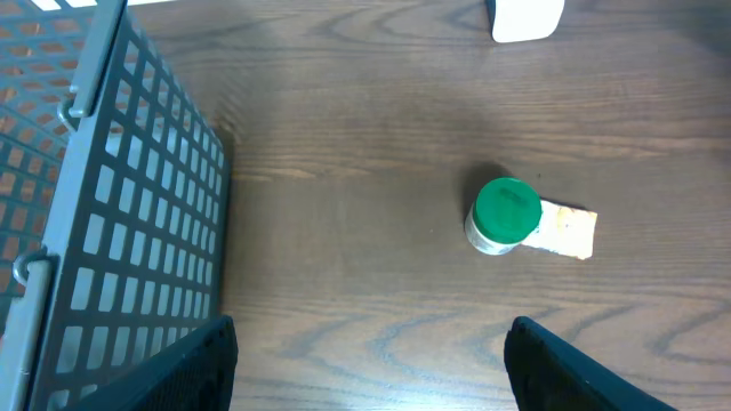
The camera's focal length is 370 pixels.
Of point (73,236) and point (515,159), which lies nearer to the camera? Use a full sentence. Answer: Comparing point (73,236) and point (515,159), the smaller distance from the camera belongs to point (73,236).
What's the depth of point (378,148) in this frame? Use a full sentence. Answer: The camera sees point (378,148) at a depth of 50.0 cm.
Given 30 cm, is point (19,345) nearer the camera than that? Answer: yes
